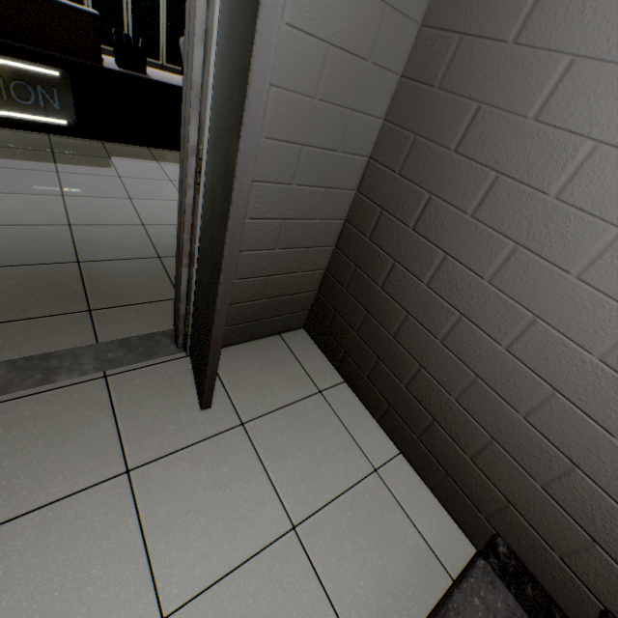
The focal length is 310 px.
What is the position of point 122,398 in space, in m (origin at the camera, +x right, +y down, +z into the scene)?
(-0.88, 0.42, 1.46)

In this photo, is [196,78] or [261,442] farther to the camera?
[261,442]

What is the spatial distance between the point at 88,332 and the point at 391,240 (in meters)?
1.67

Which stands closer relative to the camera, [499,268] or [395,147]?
[499,268]

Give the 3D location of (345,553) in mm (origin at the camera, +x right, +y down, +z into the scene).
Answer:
(146, 986, 1244)

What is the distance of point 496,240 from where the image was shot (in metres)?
1.13

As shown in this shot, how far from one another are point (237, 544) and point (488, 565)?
97cm

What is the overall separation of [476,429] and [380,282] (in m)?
0.78

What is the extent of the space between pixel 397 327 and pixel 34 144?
4.05 meters

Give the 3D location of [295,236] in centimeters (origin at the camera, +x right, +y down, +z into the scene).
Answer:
(-7, -38, 160)

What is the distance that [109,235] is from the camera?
93.7 inches

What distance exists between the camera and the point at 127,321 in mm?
1810

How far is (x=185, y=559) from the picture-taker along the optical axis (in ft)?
3.58

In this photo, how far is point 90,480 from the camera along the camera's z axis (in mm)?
1183

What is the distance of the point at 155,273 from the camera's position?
2.20 m

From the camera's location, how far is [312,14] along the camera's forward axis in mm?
999

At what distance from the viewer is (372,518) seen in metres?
1.38

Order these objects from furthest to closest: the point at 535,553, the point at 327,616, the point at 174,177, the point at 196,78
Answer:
the point at 174,177
the point at 535,553
the point at 327,616
the point at 196,78

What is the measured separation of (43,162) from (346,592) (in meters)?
4.03

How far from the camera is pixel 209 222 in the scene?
1.14 m

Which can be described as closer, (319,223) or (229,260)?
(229,260)

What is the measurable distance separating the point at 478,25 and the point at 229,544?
2.06 metres

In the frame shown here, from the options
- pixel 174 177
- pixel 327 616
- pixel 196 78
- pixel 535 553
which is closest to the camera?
pixel 196 78
